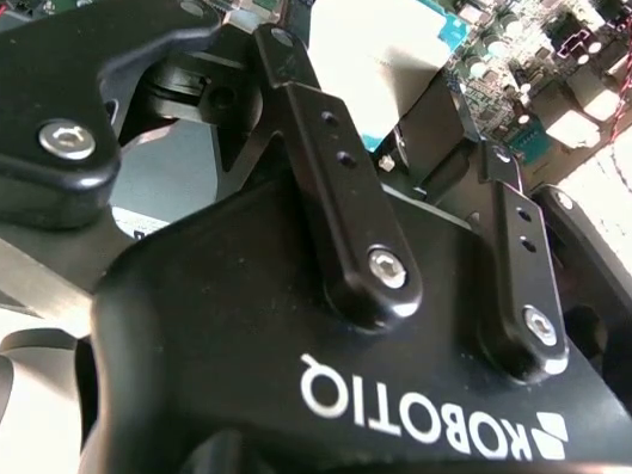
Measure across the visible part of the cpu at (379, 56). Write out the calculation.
Actual size ~ 4.0 cm
Edges: (313, 4), (422, 90)
Size in pixels = sqrt((422 - 313)**2 + (90 - 4)**2) = 139 px
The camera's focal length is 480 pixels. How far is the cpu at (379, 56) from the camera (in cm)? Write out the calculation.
Depth = focal length * actual size / size in pixels = 480 * 4.0 / 139 = 13.8 cm
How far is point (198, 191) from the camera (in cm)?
22.3
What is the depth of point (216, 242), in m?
0.061
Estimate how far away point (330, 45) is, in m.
0.128
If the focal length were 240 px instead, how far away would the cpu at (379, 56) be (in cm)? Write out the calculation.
Depth = focal length * actual size / size in pixels = 240 * 4.0 / 139 = 6.9 cm
